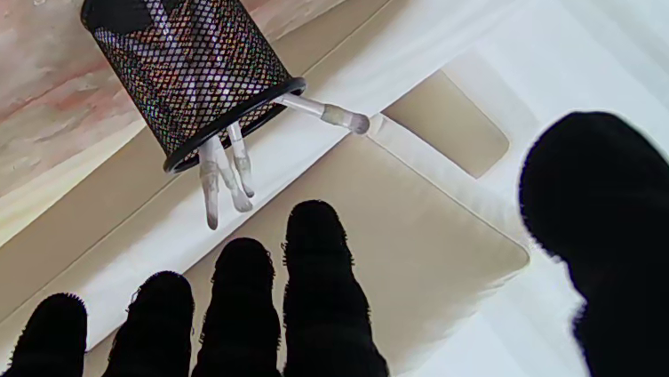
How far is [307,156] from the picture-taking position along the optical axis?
1.683 ft

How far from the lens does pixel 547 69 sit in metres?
0.64

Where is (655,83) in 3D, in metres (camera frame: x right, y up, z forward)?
(0.378, 0.129, 0.666)

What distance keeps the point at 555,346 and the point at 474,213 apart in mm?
167

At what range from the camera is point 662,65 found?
2.202ft

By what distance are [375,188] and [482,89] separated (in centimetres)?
18.5

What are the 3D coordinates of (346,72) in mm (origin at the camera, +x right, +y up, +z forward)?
(12, 129, 548)

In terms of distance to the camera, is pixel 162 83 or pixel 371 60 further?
pixel 371 60

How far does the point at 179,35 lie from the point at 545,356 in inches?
20.91

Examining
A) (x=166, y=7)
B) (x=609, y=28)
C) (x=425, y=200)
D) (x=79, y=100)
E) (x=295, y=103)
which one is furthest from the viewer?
(x=609, y=28)

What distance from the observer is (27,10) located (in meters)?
0.20

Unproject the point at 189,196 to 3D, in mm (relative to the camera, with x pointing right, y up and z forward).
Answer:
(-132, -8, 430)

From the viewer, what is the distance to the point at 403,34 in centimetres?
59.9

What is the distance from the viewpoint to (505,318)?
584 mm

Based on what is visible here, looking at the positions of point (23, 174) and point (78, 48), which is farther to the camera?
point (23, 174)

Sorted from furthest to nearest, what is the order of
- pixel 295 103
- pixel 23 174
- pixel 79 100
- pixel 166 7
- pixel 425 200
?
pixel 425 200 > pixel 23 174 > pixel 79 100 > pixel 295 103 > pixel 166 7

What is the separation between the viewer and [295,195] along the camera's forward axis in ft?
1.70

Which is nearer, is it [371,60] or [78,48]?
[78,48]

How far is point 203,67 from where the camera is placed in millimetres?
234

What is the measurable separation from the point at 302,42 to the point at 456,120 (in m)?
0.20

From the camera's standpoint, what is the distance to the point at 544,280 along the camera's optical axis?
23.74 inches

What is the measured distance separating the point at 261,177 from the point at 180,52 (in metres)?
0.25

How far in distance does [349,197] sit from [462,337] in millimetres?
191
